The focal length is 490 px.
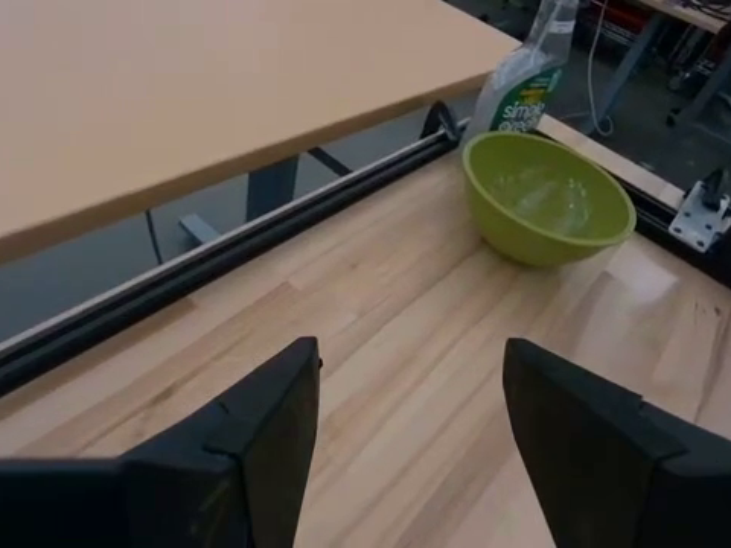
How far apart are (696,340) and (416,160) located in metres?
0.38

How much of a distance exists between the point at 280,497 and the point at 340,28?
847 millimetres

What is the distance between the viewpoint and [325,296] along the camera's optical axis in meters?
0.45

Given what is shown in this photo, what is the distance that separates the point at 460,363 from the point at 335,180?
0.876 feet

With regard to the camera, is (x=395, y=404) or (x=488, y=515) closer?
(x=488, y=515)

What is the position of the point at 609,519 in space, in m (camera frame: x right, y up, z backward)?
(0.035, -0.035, -0.068)

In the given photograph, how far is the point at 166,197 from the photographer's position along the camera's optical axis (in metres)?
0.47

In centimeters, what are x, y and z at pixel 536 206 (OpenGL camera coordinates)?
(20.5, 8.1, -58.4)

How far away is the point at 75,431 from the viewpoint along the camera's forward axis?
0.32 meters

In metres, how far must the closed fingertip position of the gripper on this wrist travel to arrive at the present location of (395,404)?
0.29

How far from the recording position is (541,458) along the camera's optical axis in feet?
0.29

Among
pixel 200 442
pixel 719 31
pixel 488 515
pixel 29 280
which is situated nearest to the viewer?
pixel 200 442

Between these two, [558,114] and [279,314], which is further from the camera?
[558,114]

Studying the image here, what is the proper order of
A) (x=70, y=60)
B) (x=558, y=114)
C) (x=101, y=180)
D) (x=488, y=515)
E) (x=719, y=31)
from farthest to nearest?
(x=558, y=114) → (x=719, y=31) → (x=70, y=60) → (x=101, y=180) → (x=488, y=515)

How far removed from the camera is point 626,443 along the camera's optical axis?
0.210 feet

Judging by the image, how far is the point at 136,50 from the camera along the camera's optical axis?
2.000 ft

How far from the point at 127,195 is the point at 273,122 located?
0.635 feet

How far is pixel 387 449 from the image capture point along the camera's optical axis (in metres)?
0.36

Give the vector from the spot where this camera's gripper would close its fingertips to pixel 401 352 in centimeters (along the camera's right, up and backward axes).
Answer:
(1.8, -4.7, -31.4)

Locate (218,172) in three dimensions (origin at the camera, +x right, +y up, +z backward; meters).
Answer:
(-0.147, 0.102, -0.501)

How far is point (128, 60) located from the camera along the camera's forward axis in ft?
1.93

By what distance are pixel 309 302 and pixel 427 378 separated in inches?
4.82

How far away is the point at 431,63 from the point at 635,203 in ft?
1.23

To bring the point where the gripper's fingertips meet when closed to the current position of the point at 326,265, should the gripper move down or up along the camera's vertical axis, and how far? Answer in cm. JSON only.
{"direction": "up", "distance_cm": 2.8}

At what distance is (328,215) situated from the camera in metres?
0.53

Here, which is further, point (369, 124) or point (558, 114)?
point (558, 114)

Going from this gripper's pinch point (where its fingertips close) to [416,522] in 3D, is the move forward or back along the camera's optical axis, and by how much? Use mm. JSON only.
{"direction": "forward", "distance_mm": 217}
